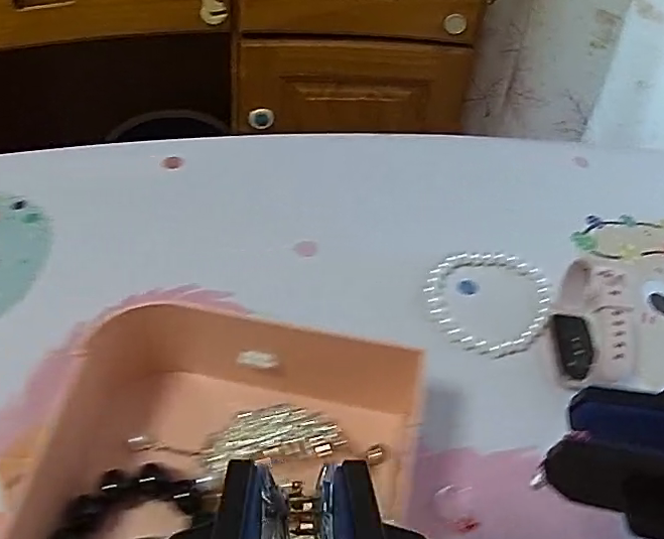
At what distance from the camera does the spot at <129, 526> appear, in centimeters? About 21.8 centimeters.
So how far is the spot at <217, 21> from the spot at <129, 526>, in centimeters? About 68.7 centimeters.
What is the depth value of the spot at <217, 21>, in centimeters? About 75.4 centimeters.
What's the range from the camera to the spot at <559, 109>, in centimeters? About 68.1 centimeters.
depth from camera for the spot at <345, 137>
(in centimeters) About 42.2 centimeters.
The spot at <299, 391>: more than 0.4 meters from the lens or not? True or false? False.
